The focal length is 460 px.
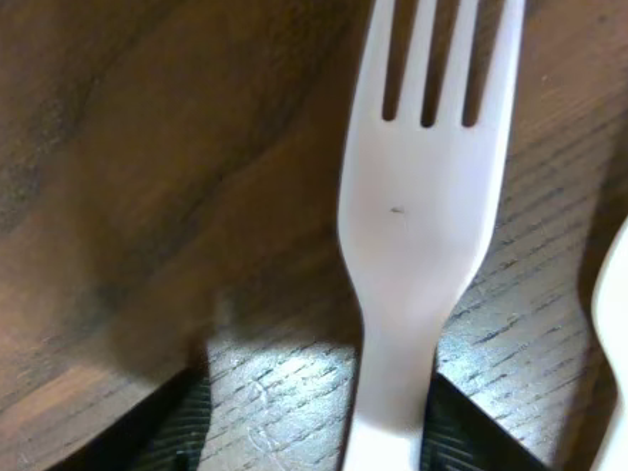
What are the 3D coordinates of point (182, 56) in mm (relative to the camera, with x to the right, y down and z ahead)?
(-21, -29, 74)

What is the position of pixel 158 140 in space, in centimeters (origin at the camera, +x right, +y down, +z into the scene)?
(-2.7, -1.6, 7.9)

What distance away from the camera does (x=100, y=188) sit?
8.2 centimetres

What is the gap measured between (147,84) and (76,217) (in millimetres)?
28

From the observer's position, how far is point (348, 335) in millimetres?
92

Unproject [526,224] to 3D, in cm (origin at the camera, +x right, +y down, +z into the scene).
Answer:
(3.8, -0.2, 8.4)

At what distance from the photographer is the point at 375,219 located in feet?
0.266

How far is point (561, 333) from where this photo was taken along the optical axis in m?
0.092

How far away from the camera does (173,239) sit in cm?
8.5

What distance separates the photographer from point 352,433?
3.87 inches

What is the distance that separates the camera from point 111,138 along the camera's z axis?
0.079 meters

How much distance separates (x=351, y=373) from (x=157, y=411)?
3.8 cm

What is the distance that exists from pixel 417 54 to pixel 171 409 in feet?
0.245

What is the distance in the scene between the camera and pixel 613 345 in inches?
3.38

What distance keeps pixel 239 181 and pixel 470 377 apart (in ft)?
0.202

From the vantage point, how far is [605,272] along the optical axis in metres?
0.082

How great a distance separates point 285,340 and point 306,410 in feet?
0.059
